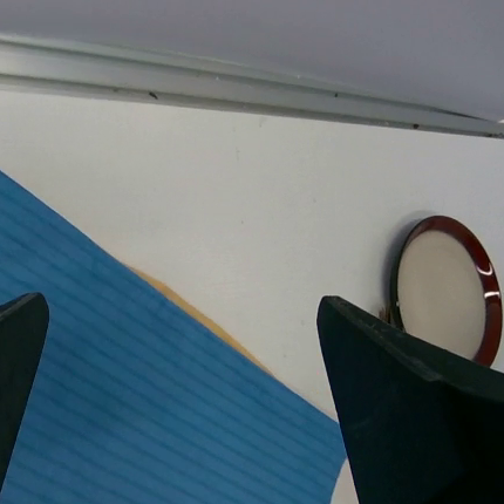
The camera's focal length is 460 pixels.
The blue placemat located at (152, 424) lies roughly 24.7 cm from the fingertips.
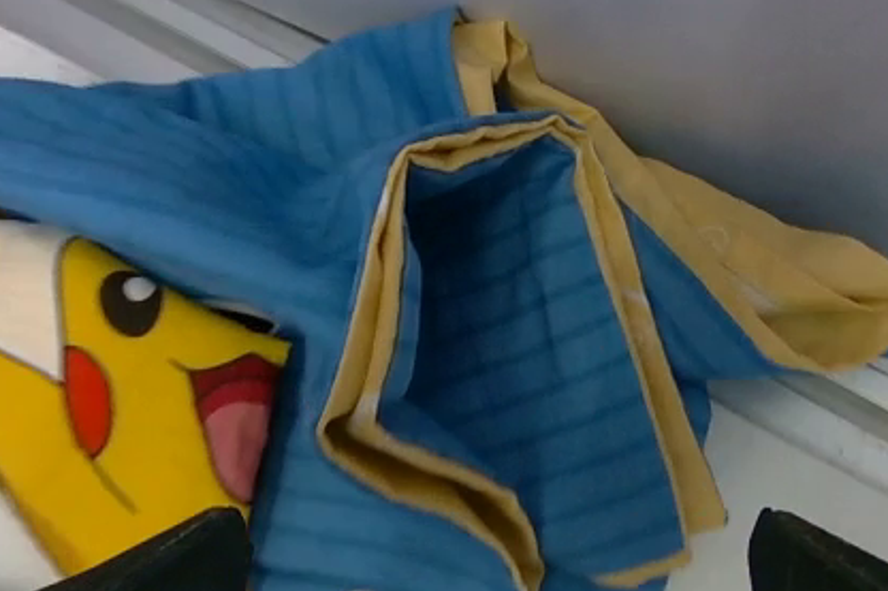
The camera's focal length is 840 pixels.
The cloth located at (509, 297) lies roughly 10.5 cm from the fingertips.
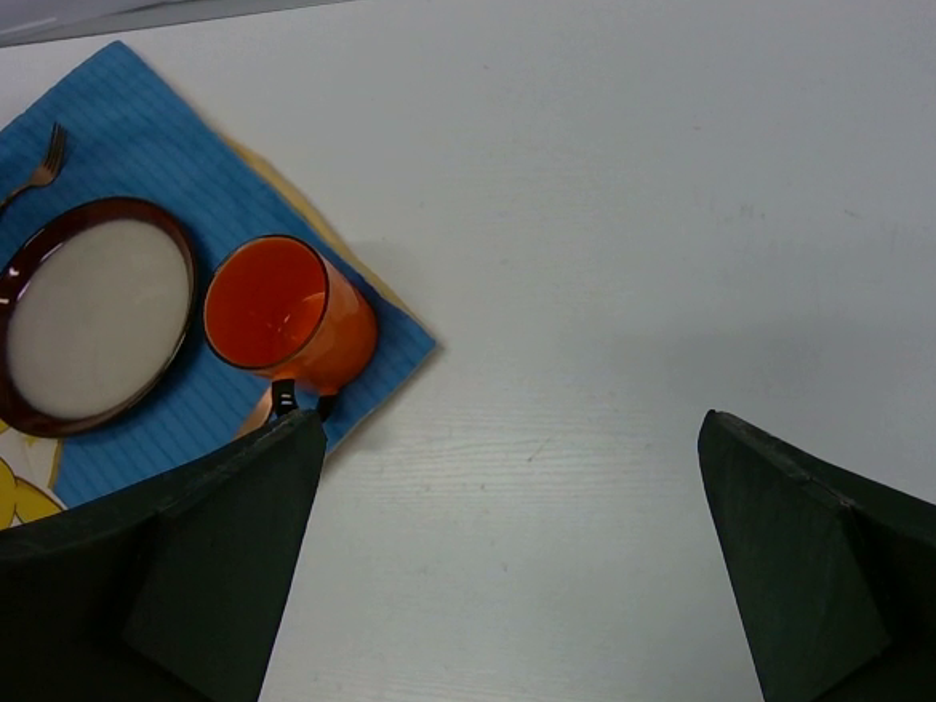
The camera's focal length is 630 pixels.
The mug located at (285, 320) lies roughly 34.8 cm from the fingertips.
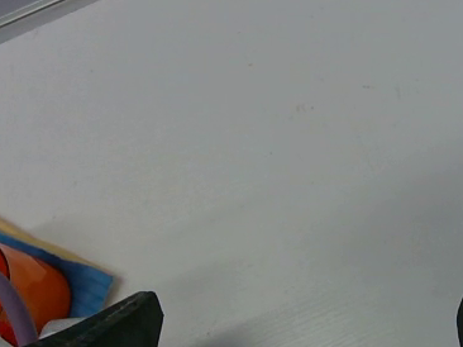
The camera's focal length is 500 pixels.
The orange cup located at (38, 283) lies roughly 34.0 cm from the fingertips.
